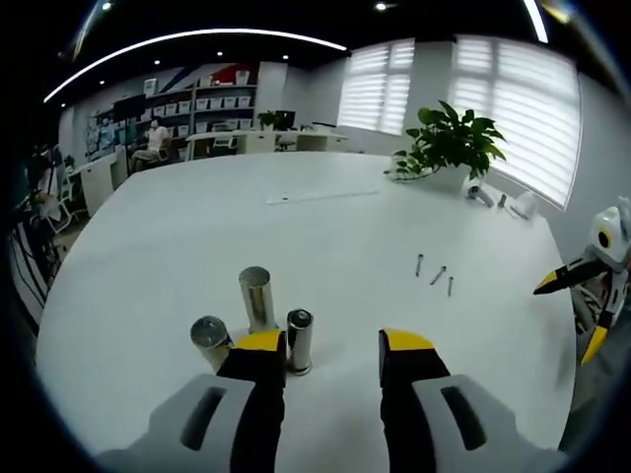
**Which is farther away in this picture, the surface at x=190, y=173 or the surface at x=277, y=85? Format: JSON**
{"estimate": "surface at x=277, y=85"}

**Given the surface at x=287, y=106 and the surface at x=364, y=398, return the one closer to the camera. Format: JSON**
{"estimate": "surface at x=364, y=398"}

**Distance between the surface at x=244, y=193 and the surface at x=488, y=186 please
Answer in mm. Format: JSON**
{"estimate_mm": 1628}

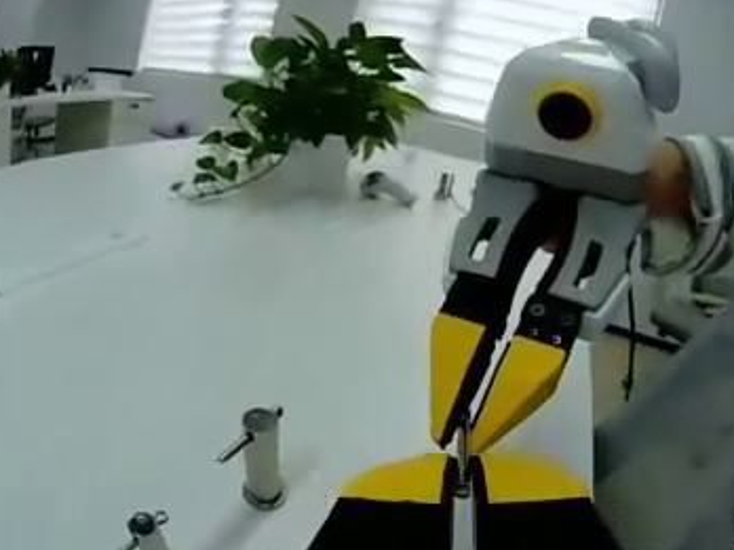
**Which is farther away in this picture, the surface at x=578, y=194 or the surface at x=376, y=409? Format: JSON**
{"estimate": "surface at x=376, y=409"}

**Given the surface at x=114, y=515 and the surface at x=376, y=272, return the one closer to the camera. Format: JSON**
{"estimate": "surface at x=114, y=515"}

**Distance between the surface at x=578, y=194 and the surface at x=114, y=515 please
Answer in mm. Format: JSON**
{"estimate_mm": 303}

